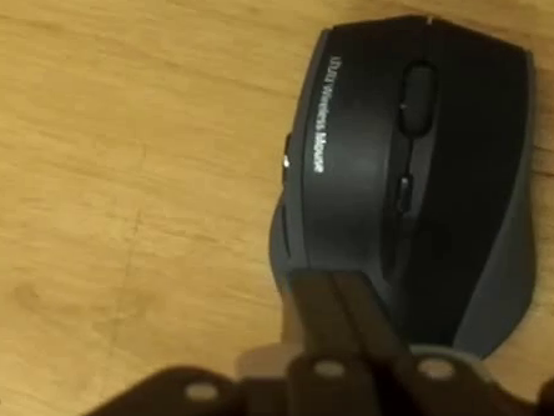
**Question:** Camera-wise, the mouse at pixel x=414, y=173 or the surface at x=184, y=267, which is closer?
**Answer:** The mouse at pixel x=414, y=173 is nearer.

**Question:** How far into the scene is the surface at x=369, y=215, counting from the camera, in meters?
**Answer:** Around 0.238 m.

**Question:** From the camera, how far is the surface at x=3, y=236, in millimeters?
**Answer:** Around 292 mm.

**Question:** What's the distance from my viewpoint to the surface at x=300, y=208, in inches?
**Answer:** Depth: 9.6 in.

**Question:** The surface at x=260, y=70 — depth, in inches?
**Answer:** Close to 10.4 in.

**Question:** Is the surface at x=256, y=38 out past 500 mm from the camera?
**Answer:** No.

